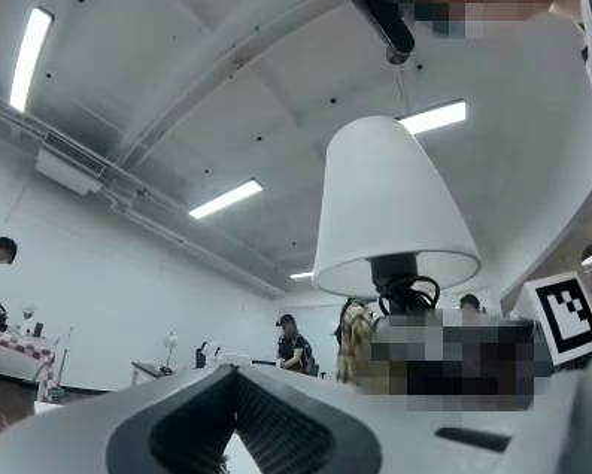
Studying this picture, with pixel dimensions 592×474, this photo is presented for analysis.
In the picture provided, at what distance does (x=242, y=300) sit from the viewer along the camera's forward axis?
5.23 metres

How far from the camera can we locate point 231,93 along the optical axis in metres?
2.29

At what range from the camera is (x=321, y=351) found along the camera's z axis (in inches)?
206.22

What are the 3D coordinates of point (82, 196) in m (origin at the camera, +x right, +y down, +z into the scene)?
(-3.190, -0.738, 2.459)

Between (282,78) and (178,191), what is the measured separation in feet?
8.60

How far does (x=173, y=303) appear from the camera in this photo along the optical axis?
3.54 m

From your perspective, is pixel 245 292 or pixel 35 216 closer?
pixel 35 216

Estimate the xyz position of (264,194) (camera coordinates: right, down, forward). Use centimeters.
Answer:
(-53.9, -76.5, 398.1)

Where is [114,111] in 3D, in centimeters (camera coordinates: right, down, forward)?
(-204.8, -160.6, 195.6)

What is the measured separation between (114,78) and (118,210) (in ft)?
6.13

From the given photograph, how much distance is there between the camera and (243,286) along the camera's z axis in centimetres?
542.1

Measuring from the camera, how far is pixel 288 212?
4532 millimetres

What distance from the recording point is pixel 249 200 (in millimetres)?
4108

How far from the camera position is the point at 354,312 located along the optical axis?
1.35 metres

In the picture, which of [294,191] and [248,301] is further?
[248,301]

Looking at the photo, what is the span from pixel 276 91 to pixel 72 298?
12.451ft

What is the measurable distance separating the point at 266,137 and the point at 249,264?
11.216 ft

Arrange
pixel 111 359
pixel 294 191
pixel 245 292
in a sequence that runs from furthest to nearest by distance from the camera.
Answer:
pixel 245 292 → pixel 294 191 → pixel 111 359

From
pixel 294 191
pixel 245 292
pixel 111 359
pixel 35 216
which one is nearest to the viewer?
pixel 35 216

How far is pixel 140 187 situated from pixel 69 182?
103.8cm

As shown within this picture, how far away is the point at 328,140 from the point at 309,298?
13.674 ft

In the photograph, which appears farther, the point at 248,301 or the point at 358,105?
the point at 248,301

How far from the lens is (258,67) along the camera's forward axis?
207.6 cm
